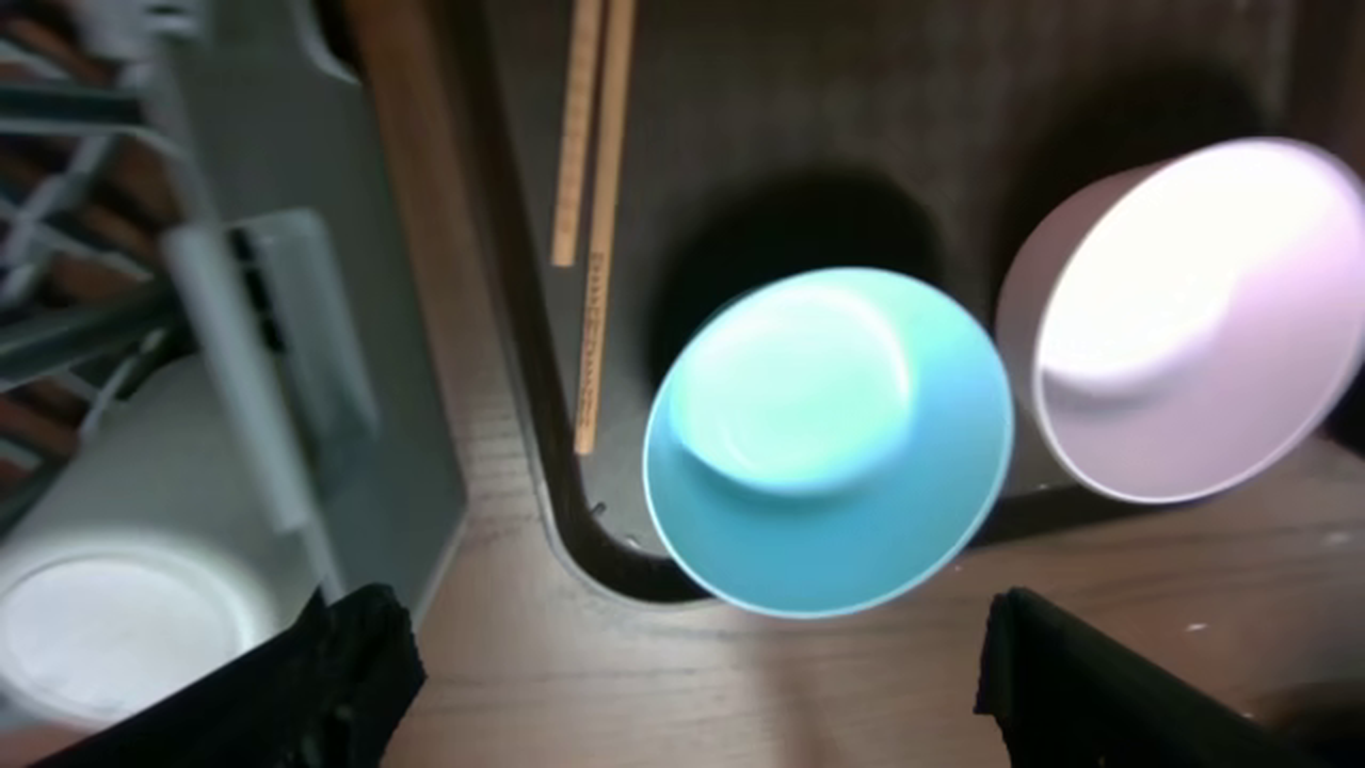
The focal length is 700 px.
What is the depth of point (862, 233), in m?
0.243
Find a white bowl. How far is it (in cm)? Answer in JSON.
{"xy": [1184, 321], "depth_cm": 26.6}
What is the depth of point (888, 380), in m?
0.259
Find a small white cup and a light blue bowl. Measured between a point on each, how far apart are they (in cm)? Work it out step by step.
Small white cup: pixel (107, 628), depth ≈ 14.6 cm
Light blue bowl: pixel (828, 436), depth ≈ 26.5 cm
Gap in the image plane ≈ 18.0 cm
Depth gap = 26.5 - 14.6 = 11.9 cm
Total distance = √(gap in the image plane² + depth gap²) = √(18.0² + 11.9²) = 21.6 cm
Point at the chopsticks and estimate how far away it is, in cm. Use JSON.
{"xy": [604, 195], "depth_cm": 22.3}
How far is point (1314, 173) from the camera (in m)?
0.207
